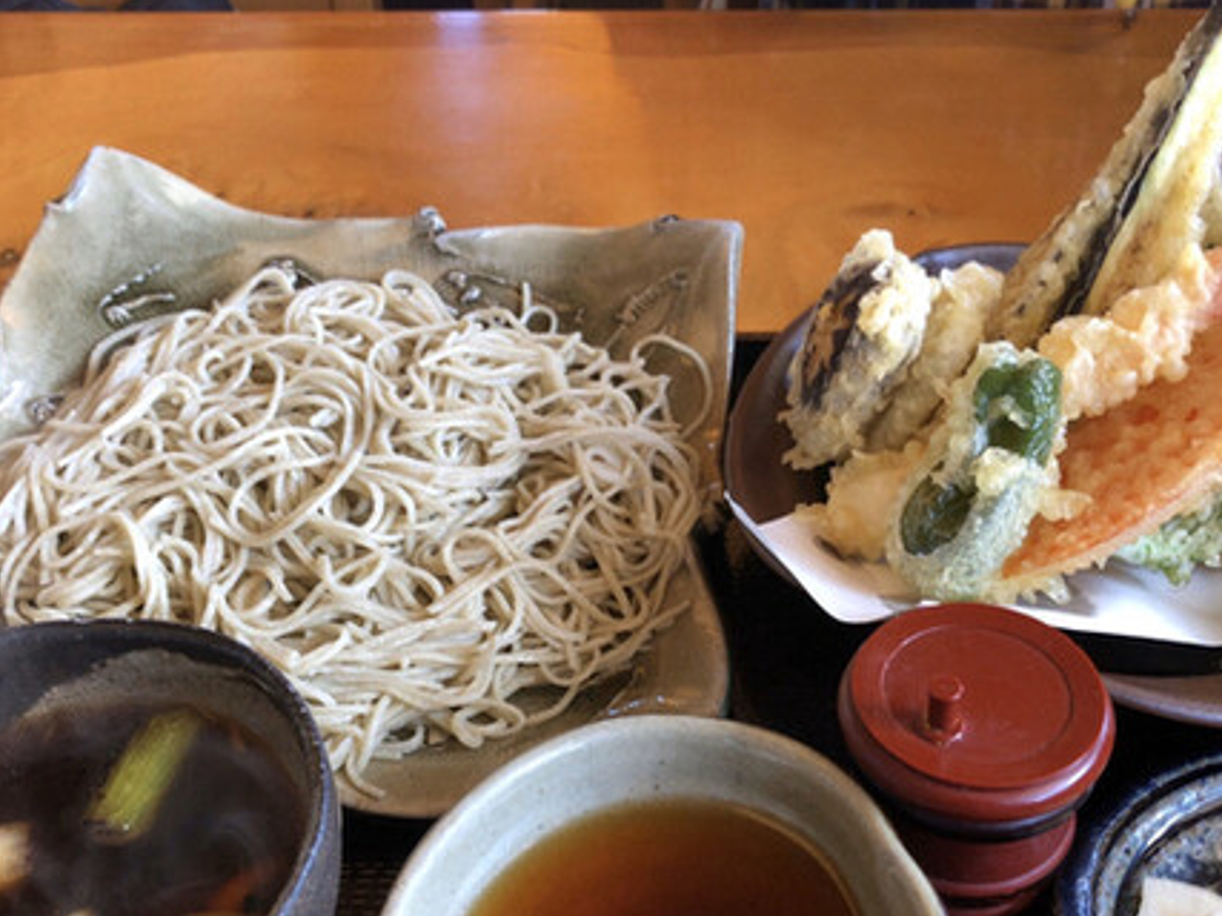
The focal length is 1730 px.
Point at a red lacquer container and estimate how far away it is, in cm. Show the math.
Pixel: (977, 748)
Endpoints: (945, 605), (1014, 914)
Size in pixels = √((1014 - 945)² + (914 - 605)²) = 317 px
Physical size ≈ 6.3 cm
Depth = focal length × physical size / size in pixels = 1730 × 6.3 / 317 = 34.4 cm
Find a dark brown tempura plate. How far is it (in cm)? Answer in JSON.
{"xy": [1171, 668], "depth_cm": 39.1}
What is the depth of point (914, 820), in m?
0.343
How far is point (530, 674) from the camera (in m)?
0.432
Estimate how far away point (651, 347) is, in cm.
50.0
